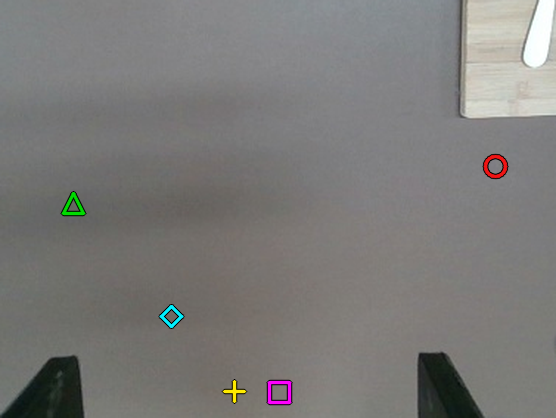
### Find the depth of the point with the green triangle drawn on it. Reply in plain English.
The picture puts the point with the green triangle drawn on it at a depth of 60.4 cm.

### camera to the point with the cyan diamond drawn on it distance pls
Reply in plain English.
In camera coordinates, the point with the cyan diamond drawn on it has a depth of 64.1 cm.

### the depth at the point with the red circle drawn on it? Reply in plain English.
The point with the red circle drawn on it lies at roughly 58.3 cm from the camera.

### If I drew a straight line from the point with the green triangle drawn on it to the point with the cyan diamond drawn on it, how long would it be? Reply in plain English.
The 3D distance between the point with the green triangle drawn on it and the point with the cyan diamond drawn on it comes to 16.3 cm.

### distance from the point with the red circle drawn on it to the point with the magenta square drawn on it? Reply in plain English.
Straight-line distance, the point with the red circle drawn on it to the point with the magenta square drawn on it: 34.5 cm.

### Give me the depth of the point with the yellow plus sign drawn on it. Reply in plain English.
The point with the yellow plus sign drawn on it sits 66.8 cm from the camera.

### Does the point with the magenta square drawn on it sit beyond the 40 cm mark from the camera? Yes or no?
yes

